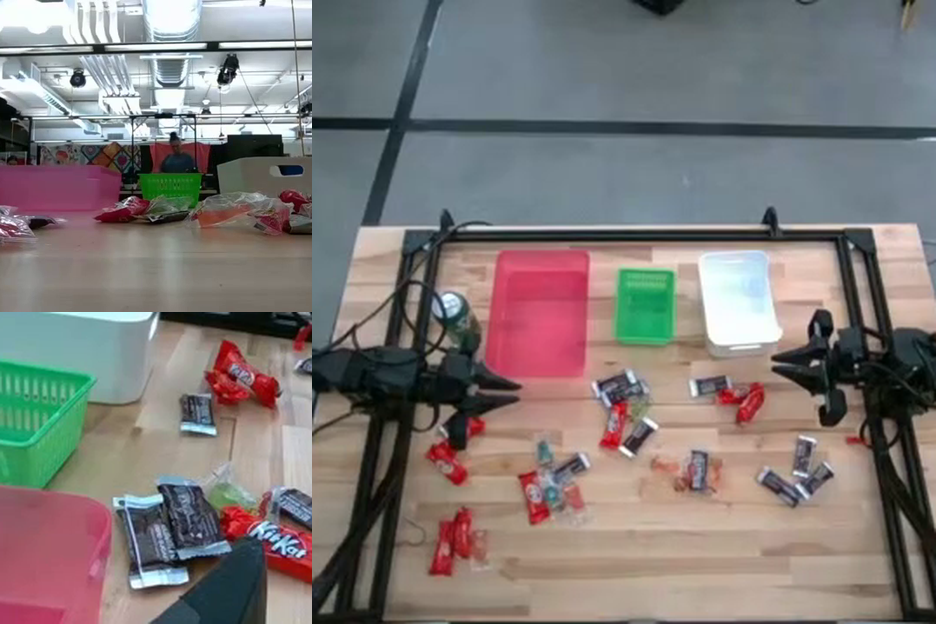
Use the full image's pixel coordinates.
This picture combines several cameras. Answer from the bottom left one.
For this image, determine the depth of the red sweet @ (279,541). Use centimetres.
The camera is 28.5 cm from the red sweet @ (279,541).
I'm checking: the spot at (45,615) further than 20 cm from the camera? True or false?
True
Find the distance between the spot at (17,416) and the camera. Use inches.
I'd estimate 15.9 in.
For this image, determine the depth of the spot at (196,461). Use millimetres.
About 388 mm.
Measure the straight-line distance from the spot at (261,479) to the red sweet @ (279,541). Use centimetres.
Best guess: 9.2 cm.
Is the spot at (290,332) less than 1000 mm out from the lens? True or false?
True
